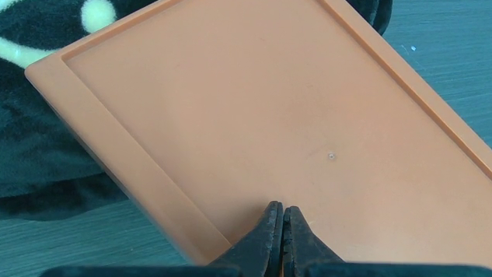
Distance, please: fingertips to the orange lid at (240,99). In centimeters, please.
5.9
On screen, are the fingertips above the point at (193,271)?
yes
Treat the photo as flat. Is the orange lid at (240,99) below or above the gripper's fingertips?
above
